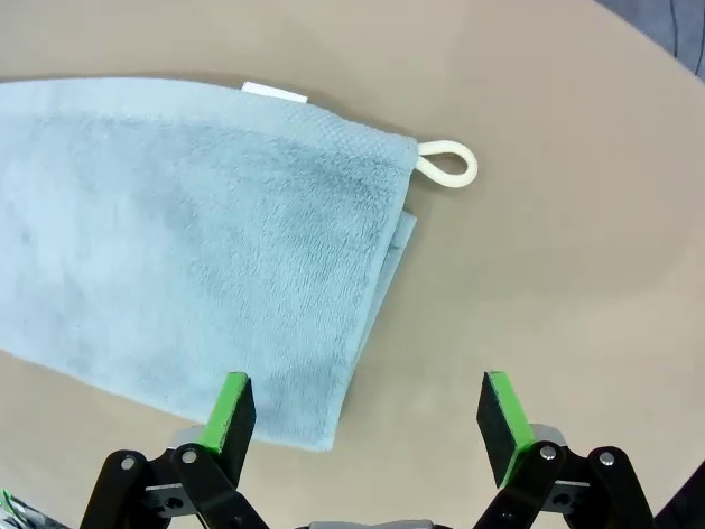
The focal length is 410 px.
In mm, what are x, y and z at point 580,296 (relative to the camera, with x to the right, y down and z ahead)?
(134, 18, 214)

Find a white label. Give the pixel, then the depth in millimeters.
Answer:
(276,91), 175 millimeters

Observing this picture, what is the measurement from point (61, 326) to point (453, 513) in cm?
32.8

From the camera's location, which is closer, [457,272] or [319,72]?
[319,72]

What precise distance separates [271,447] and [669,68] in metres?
0.350

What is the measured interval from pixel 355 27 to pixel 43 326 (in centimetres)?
26.6

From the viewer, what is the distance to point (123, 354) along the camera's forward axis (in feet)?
0.738

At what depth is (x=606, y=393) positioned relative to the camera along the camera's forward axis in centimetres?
24.2

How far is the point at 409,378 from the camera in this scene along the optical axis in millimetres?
230

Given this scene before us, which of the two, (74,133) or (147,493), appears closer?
(147,493)

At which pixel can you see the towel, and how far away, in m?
(186, 232), 0.198 m

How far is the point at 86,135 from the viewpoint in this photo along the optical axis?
178 mm

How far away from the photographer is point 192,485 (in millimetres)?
83

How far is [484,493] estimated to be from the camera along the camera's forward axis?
27.5 centimetres

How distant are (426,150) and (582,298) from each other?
0.421 feet

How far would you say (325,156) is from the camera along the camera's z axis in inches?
7.28

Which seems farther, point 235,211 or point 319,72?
point 235,211

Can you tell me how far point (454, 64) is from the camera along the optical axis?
171 millimetres

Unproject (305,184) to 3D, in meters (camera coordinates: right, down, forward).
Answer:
(-0.022, -0.038, 0.191)
